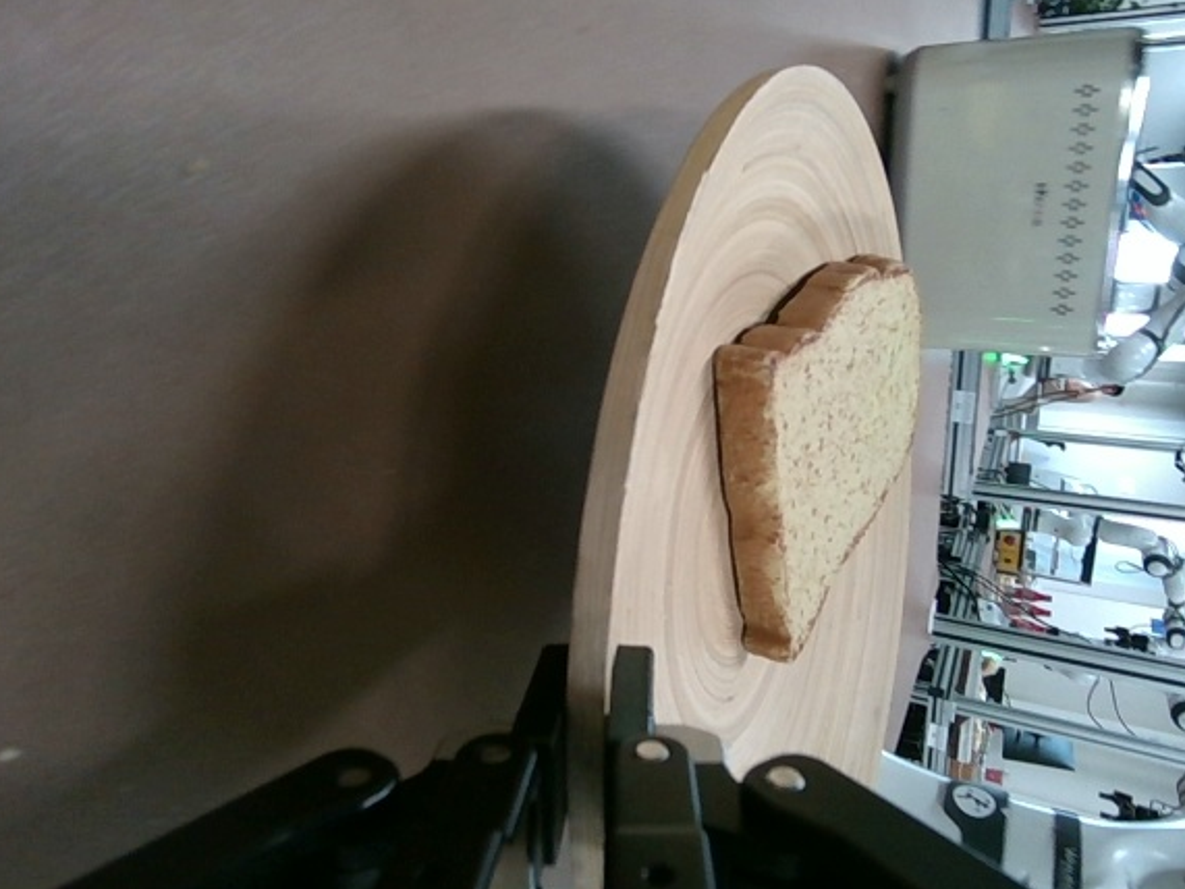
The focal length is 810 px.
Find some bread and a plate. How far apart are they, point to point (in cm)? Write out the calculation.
Bread: at (827, 443), depth ≈ 27.3 cm
Plate: at (677, 451), depth ≈ 21.9 cm
Gap across the image ≈ 5.3 cm
Depth gap = 27.3 - 21.9 = 5.4 cm
Total distance = √(gap across the image² + depth gap²) = √(5.3² + 5.4²) = 7.6 cm
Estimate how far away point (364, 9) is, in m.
0.169
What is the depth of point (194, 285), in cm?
14.1
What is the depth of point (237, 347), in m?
0.150
